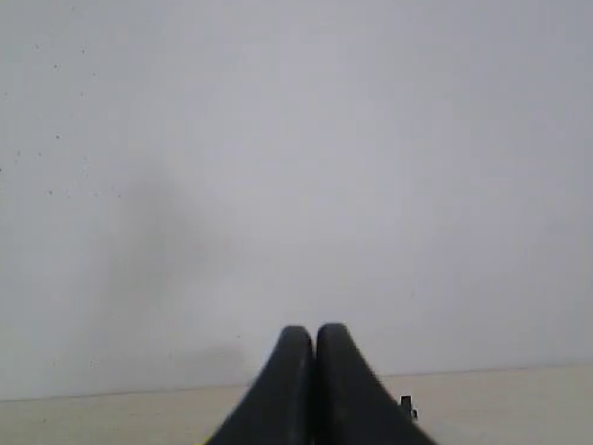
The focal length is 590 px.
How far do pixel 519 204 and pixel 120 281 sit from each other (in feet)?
1.573

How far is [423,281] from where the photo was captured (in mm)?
678

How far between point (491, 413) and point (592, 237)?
0.720 feet

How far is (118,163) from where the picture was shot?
0.689 m

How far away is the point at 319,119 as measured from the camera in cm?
64.0

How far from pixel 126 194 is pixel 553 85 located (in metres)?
0.487

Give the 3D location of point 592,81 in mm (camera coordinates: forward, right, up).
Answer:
(589, 301, 144)

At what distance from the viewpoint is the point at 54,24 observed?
0.651m

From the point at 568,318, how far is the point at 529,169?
182 mm

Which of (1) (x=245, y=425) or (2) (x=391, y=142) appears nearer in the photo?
(1) (x=245, y=425)

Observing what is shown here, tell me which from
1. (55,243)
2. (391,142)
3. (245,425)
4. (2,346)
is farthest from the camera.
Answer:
(2,346)

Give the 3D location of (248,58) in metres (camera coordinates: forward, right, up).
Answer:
(0.631, -0.052, 0.177)

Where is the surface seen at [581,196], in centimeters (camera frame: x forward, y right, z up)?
(62.4, 30.6, 2.8)

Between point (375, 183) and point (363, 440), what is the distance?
0.586m

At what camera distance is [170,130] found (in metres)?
0.668

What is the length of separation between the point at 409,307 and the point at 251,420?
24.74 inches

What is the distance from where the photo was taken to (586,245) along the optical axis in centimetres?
63.9

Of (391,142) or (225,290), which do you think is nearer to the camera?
(391,142)

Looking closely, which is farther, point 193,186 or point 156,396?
point 156,396

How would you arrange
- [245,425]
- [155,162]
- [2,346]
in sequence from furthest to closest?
[2,346] > [155,162] > [245,425]

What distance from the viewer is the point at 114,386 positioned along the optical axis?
78.3 cm

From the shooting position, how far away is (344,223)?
671mm

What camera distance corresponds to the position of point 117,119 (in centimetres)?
67.3
